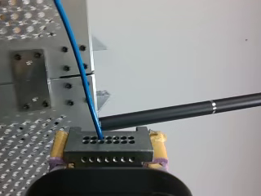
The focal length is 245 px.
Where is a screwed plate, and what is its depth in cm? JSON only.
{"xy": [30, 80], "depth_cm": 39.8}
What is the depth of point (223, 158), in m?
0.564
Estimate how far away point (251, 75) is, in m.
0.529
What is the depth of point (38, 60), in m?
0.392
